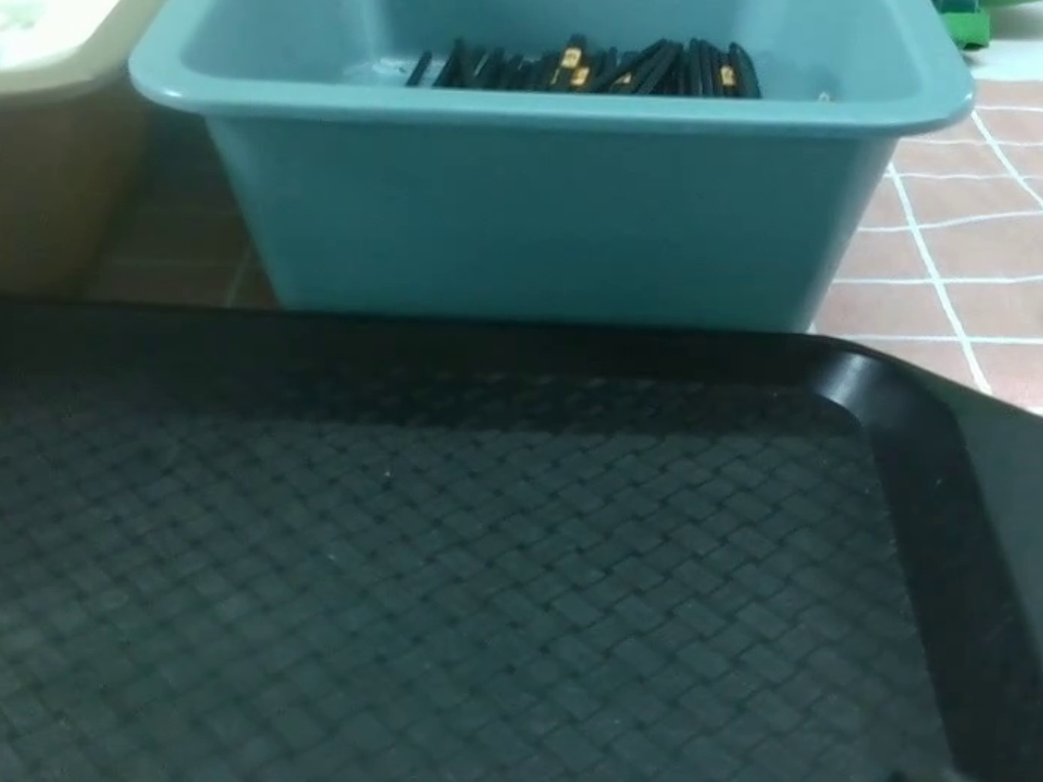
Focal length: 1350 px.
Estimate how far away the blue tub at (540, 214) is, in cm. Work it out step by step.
Real span ≈ 18.6 cm
Edge pixels: (212, 140), (898, 140)
Span in pixels = 898 − 212 = 686 px
Distance from the camera = focal length × real span / span in pixels = 1350 × 18.6 / 686 = 36.6 cm
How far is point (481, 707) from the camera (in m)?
0.313
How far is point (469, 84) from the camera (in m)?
0.587
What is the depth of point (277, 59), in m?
0.477
